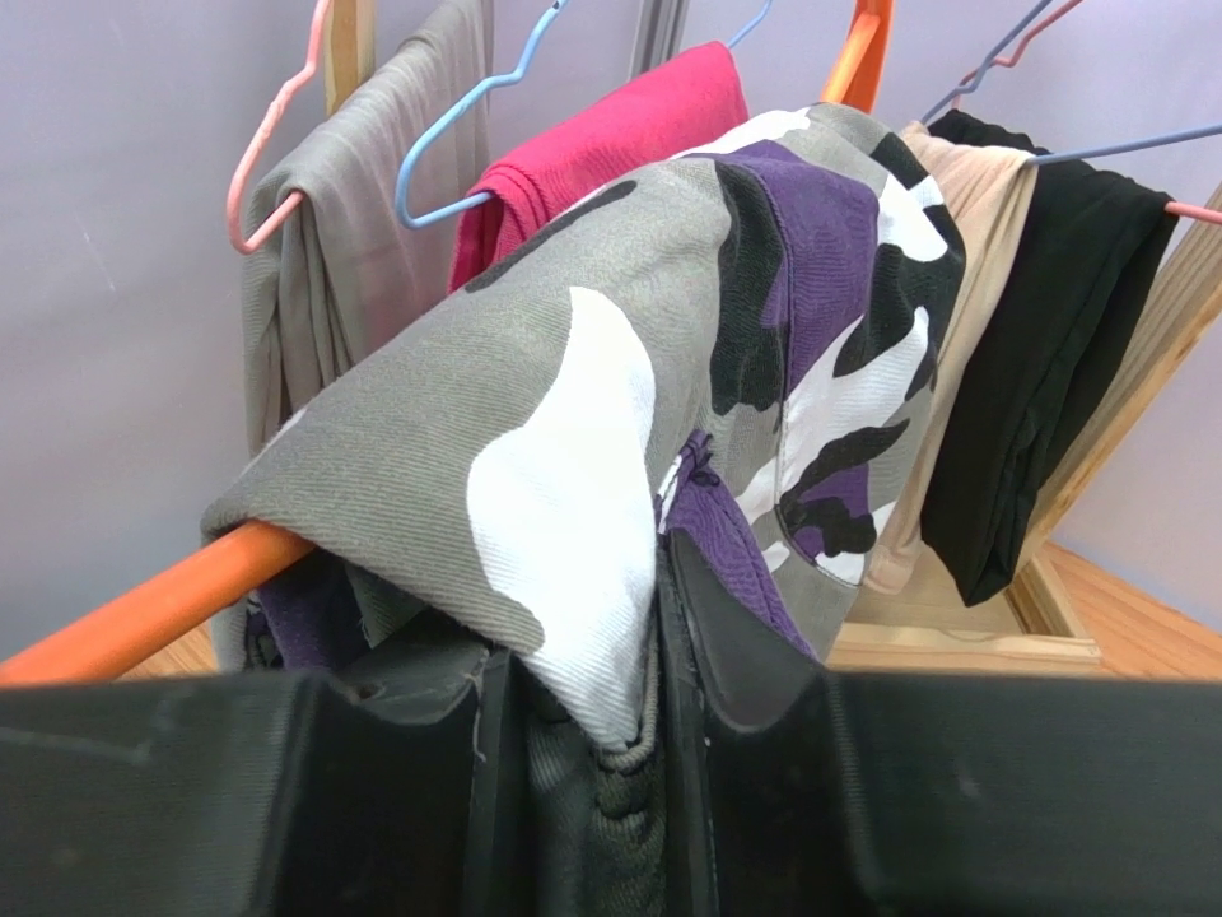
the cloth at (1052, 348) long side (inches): 10.0
